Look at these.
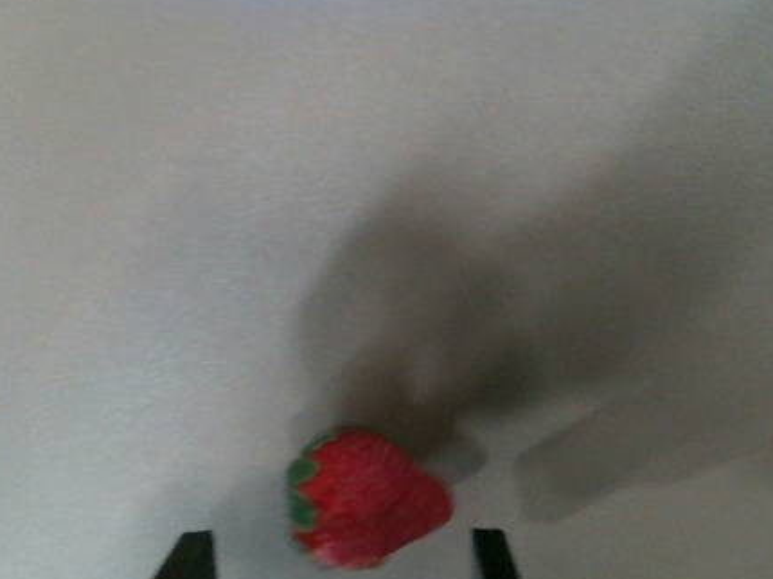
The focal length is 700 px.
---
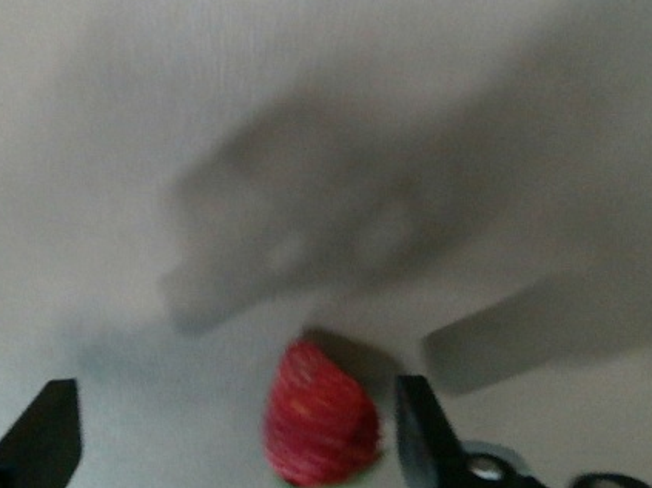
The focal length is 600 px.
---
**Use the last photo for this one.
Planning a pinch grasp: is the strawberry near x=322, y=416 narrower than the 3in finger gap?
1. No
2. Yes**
2.

